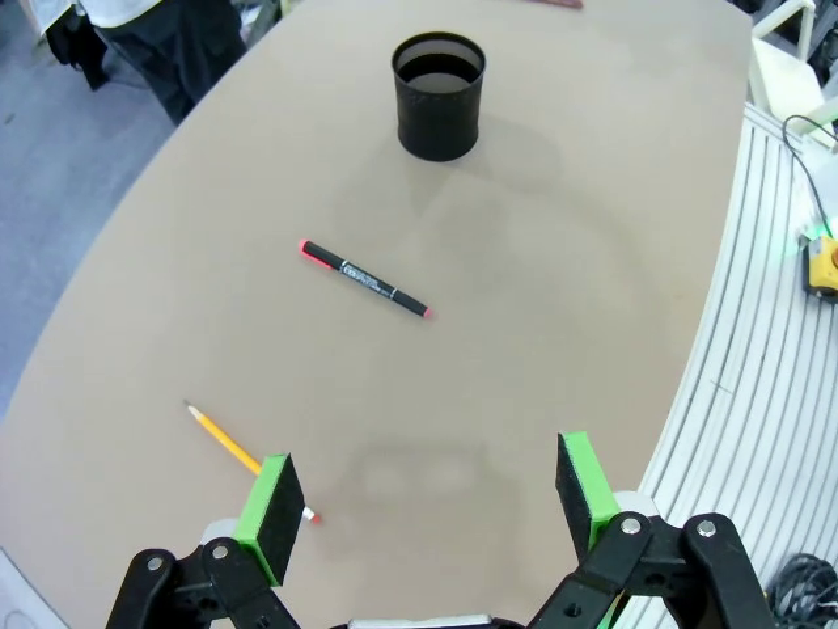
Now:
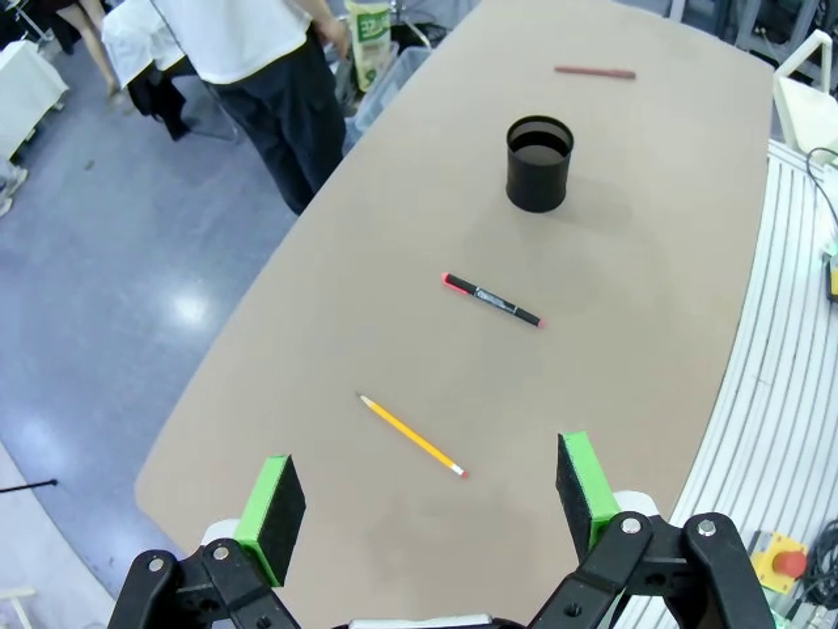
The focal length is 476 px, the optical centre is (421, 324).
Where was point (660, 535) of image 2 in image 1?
on the gripper
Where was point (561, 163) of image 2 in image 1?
[466, 90]
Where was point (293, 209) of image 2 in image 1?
hidden
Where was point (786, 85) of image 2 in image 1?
[759, 49]
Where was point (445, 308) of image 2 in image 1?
[302, 288]
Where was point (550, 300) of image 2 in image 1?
[444, 280]
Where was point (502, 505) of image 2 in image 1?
[366, 558]
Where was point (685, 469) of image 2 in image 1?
hidden
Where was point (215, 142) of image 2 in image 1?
[132, 91]
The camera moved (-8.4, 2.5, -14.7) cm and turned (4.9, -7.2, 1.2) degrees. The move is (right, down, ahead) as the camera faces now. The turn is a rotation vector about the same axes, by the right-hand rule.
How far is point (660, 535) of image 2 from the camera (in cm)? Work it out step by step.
Match in image 1: it moves with the camera, so can't triangulate
Depth ≈ 9.1 cm
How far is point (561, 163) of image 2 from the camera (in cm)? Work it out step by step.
Match in image 1: (466, 90)
Lens distortion: too large to triangulate
Depth ≈ 51.9 cm
